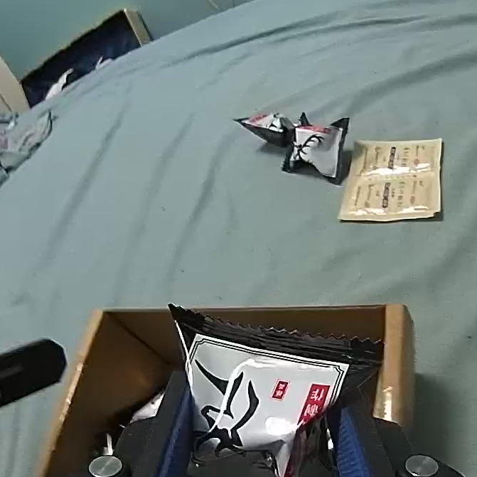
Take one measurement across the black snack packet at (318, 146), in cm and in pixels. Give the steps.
Physical span: about 4.6 cm
Endpoints: (289, 143), (342, 150)
Span in the image = sqrt((342 - 289)^2 + (150 - 143)^2) = 53 px
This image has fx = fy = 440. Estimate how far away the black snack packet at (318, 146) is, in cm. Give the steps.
Depth = focal length * physical span / span in the image = 440 * 4.6 / 53 = 38.2 cm
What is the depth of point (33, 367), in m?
0.145
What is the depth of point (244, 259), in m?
0.341
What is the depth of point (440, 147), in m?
0.332
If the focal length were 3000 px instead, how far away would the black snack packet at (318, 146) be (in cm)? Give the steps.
Depth = focal length * physical span / span in the image = 3000 * 4.6 / 53 = 260.4 cm
